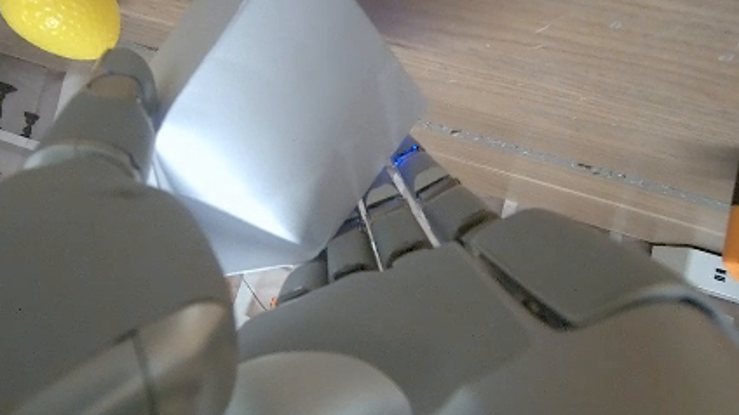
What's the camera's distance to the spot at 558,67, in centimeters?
20.5
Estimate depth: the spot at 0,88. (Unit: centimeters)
64.1
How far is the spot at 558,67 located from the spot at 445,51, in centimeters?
5.8
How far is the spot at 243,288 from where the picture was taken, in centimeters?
60.3
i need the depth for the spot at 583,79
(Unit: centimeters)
21.1
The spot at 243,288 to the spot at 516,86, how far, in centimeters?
49.8
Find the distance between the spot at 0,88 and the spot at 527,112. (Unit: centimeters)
86.7
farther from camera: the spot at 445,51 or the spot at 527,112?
spot at 527,112
